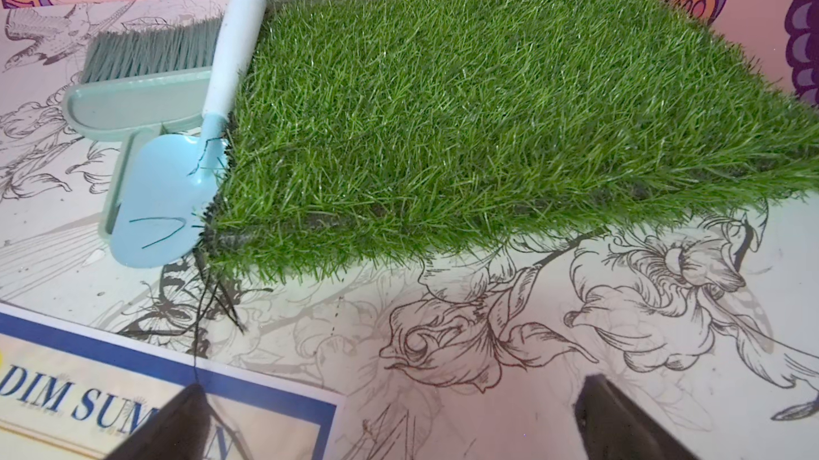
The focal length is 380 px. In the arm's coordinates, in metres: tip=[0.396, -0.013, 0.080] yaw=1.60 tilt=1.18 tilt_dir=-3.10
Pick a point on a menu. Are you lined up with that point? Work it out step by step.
Menu: pixel (4, 395)
Where the gripper would land if it went straight down: (400, 454)
Error right in the image: about -0.168 m
Error up in the image: about 0.018 m
Image right, in the arm's axes = (cos(yaw), sin(yaw)) = (cos(1.60), sin(1.60)) = (-0.029, 1.000)
Image up, in the arm's axes = (-sin(yaw), cos(yaw)) = (-1.000, -0.029)
Move = error right * image right + error up * image up = -0.168 * (-0.029, 1.000) + 0.018 * (-1.000, -0.029) = (-0.013, -0.169) m
Goal = tip + move = (0.396, -0.013) + (-0.013, -0.169) = (0.383, -0.182) m
Length of the move = sqrt((-0.013)^2 + (-0.169)^2) = 0.169 m
Lined up (within 0.02 m)? 0.169 >= 0.02, so no
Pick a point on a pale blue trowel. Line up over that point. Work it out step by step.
Pale blue trowel: pixel (177, 169)
Where the gripper would land if it went straight down: (400, 454)
Error right in the image: about -0.130 m
Error up in the image: about 0.128 m
Image right, in the arm's axes = (cos(yaw), sin(yaw)) = (cos(1.60), sin(1.60)) = (-0.029, 1.000)
Image up, in the arm's axes = (-sin(yaw), cos(yaw)) = (-1.000, -0.029)
Move = error right * image right + error up * image up = -0.130 * (-0.029, 1.000) + 0.128 * (-1.000, -0.029) = (-0.124, -0.134) m
Goal = tip + move = (0.396, -0.013) + (-0.124, -0.134) = (0.272, -0.147) m
Length of the move = sqrt((-0.124)^2 + (-0.134)^2) = 0.183 m
Lined up before the move (within 0.02 m)? 0.183 >= 0.02, so no
